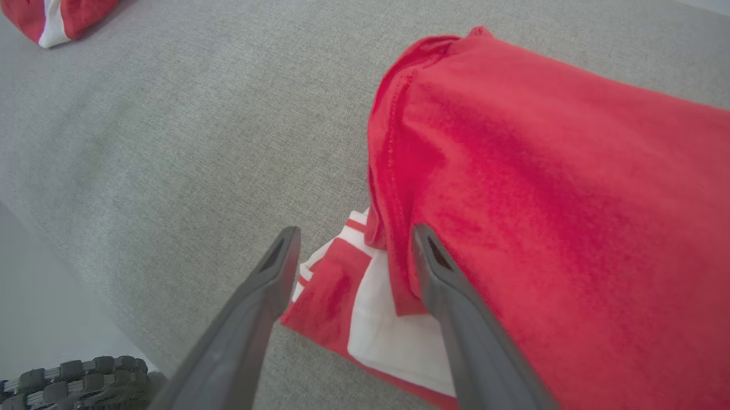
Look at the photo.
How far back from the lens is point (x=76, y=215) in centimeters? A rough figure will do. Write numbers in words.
eighteen centimetres
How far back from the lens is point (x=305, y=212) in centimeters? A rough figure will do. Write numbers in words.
fifteen centimetres
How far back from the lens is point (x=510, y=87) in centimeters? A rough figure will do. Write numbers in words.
thirteen centimetres
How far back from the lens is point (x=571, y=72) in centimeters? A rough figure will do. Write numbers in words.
thirteen centimetres
